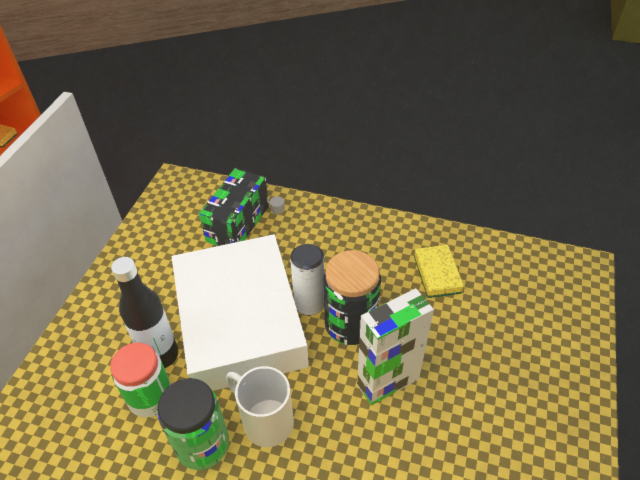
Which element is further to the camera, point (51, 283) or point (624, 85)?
point (624, 85)

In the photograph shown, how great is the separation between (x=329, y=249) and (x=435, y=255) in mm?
196

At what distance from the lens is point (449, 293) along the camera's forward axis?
1046 millimetres

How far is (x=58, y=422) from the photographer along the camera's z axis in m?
0.91

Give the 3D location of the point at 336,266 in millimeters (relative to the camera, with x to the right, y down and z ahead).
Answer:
(25, 40, 909)

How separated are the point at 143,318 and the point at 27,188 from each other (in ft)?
1.62

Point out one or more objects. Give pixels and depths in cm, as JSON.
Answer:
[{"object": "bottle", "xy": [144, 312], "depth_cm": 85.8}, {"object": "jar", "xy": [193, 423], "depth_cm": 76.2}]

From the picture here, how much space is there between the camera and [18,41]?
2.91 meters

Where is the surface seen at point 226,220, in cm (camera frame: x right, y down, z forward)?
(-16.7, -3.5, 106.9)

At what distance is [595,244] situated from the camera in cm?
212.1

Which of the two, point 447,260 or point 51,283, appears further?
point 51,283

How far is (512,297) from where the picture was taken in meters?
1.04

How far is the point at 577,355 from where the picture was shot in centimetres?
96.7

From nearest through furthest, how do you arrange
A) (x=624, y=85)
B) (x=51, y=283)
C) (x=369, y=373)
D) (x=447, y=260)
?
1. (x=369, y=373)
2. (x=447, y=260)
3. (x=51, y=283)
4. (x=624, y=85)

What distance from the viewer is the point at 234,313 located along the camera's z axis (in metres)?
0.95

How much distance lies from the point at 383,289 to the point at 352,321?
0.498ft

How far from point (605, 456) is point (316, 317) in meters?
0.48

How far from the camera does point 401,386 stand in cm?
92.6
